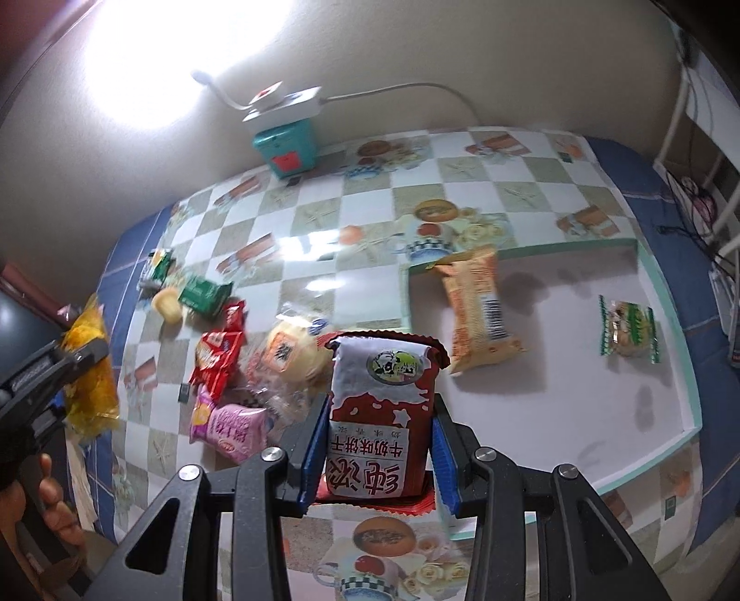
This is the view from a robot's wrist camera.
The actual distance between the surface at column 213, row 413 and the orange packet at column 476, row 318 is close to 24.3cm.
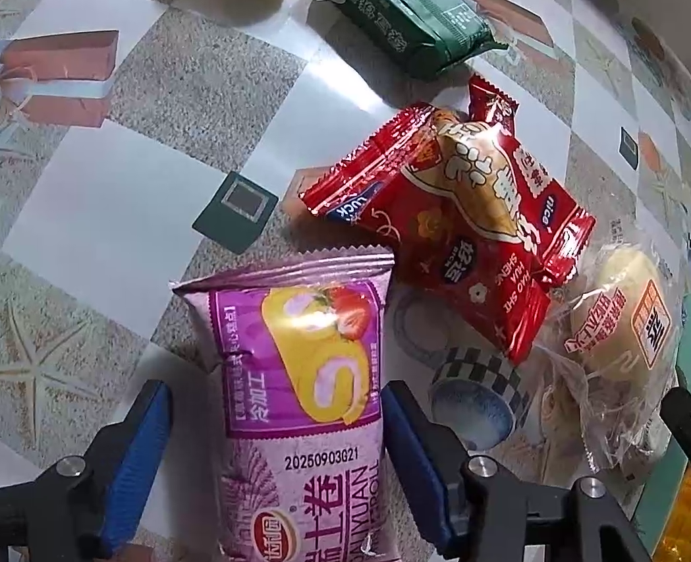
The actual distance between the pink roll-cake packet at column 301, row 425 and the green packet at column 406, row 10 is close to 15.4cm.
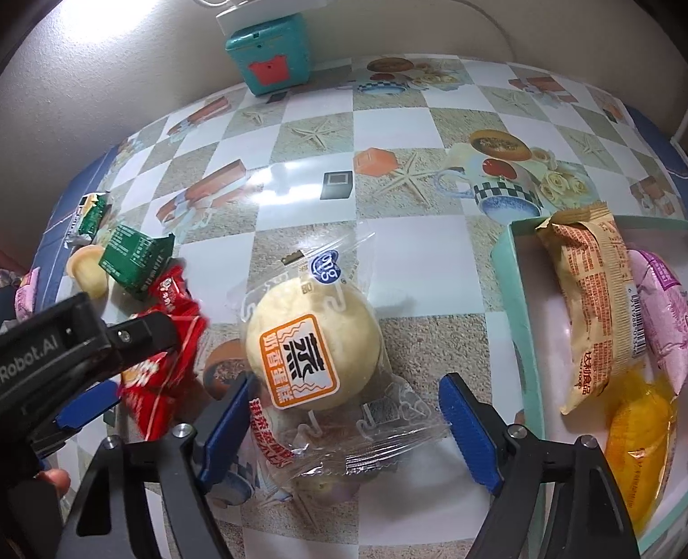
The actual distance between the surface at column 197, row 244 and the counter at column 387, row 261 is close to 13.4cm.
